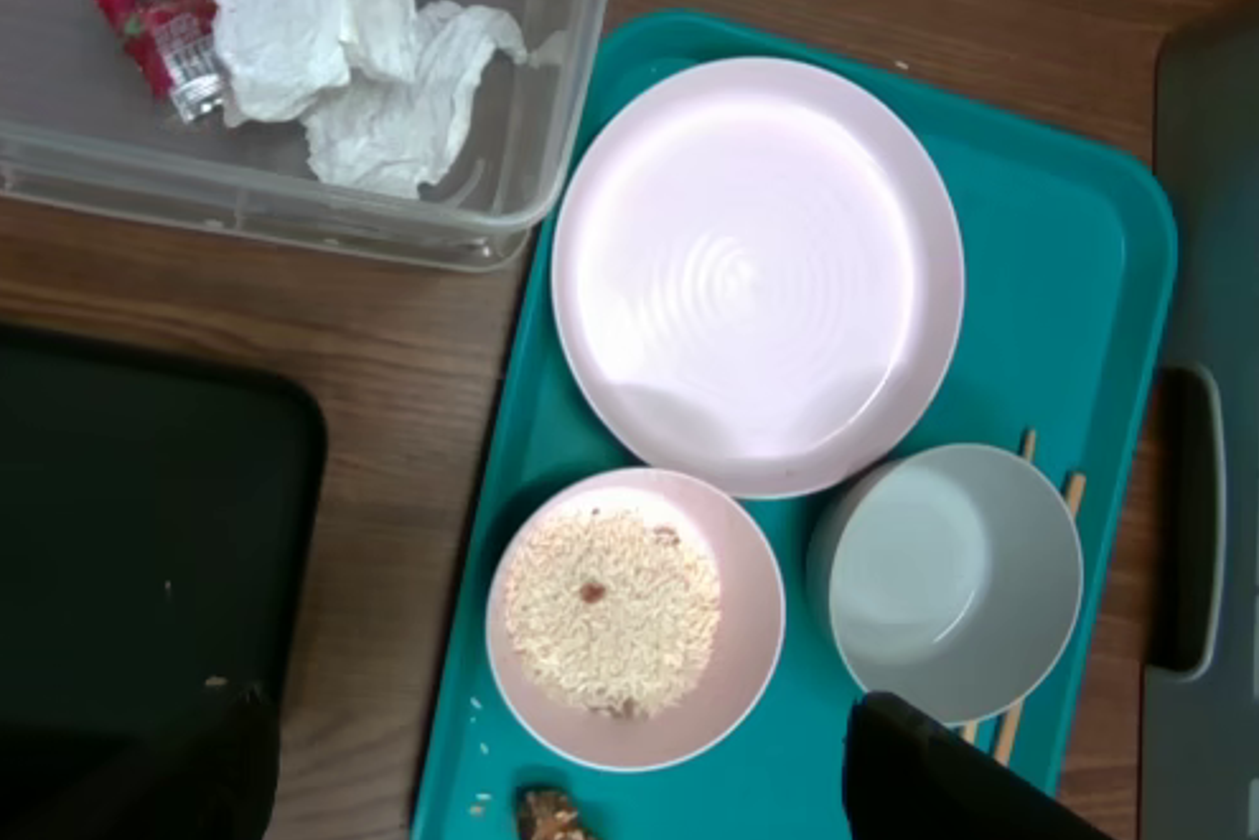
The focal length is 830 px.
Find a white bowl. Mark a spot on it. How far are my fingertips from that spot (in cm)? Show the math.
Where the fingertips would meet: pixel (556, 725), depth ~ 9.5 cm
White bowl: pixel (944, 568), depth ~ 39.2 cm
Forward = object depth - fingertip depth = 39.2 - 9.5 = 29.7 cm
Right of the fingertips ~ 18.2 cm
Down from the fingertips ~ 3.1 cm
Distance = sqrt(forward**2 + right**2 + down**2) = sqrt(29.7**2 + 18.2**2 + 3.1**2) = 35.0 cm
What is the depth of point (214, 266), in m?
0.331
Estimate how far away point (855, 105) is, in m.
0.355
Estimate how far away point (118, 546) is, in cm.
32.5
